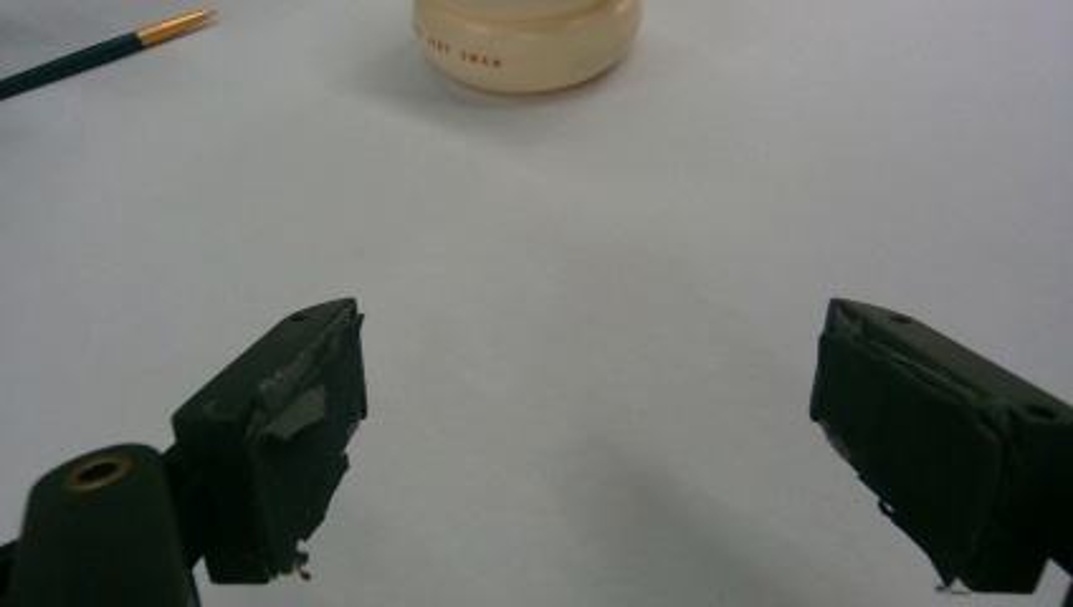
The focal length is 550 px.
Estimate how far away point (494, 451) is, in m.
0.148
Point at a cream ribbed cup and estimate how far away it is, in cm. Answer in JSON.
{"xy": [507, 44], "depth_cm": 21.4}
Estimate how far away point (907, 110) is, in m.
0.223
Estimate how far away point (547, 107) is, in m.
0.235
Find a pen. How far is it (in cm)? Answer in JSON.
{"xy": [112, 49], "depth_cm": 27.3}
